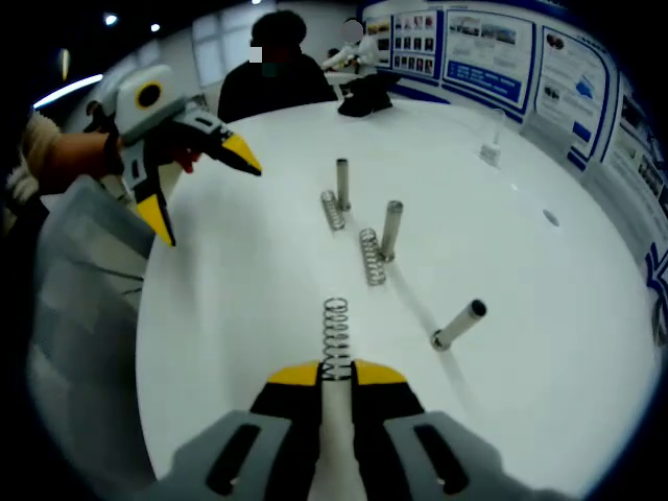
Q1. Tell me which of pixel column 280, row 278 and pixel column 414, row 349 is more distant from the lens.
A1. Looking at pixel column 280, row 278 and pixel column 414, row 349, the one further back is pixel column 280, row 278.

Q2. Distance of pixel column 383, row 240 from the lens?
A2. From where the picture was taken, pixel column 383, row 240 is about 177 mm away.

Q3. Figure out the depth difference between pixel column 359, row 169 and the closer pixel column 428, row 329
A3. The distance from the camera to pixel column 359, row 169 exceeds that to pixel column 428, row 329 by 141 mm.

Q4. Would you say pixel column 359, row 358 sits under 300 mm away from the camera?
A4. Yes

Q5. So how far away from us is pixel column 496, row 335 in this picture?
A5. Looking through the camera, pixel column 496, row 335 is about 139 mm away.

